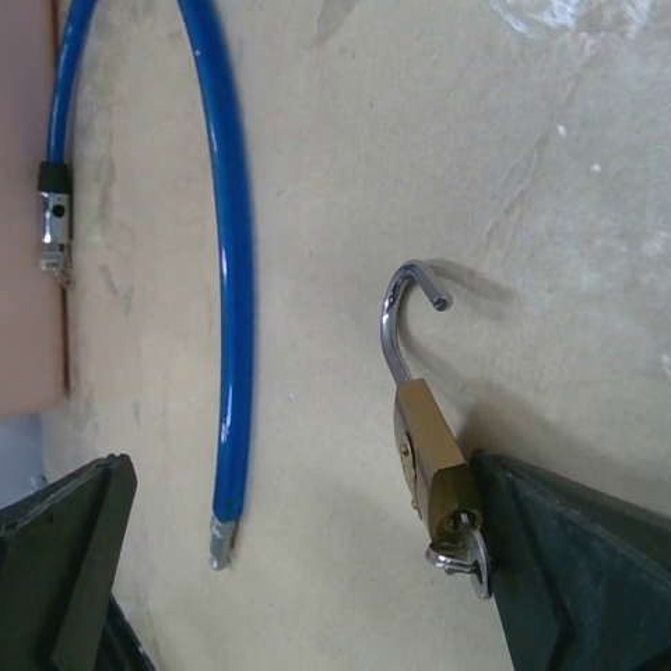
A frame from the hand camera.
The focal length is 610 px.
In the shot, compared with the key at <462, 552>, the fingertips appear higher.
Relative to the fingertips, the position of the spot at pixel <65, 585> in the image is lower.
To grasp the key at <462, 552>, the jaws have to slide right.
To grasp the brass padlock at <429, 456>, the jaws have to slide right.
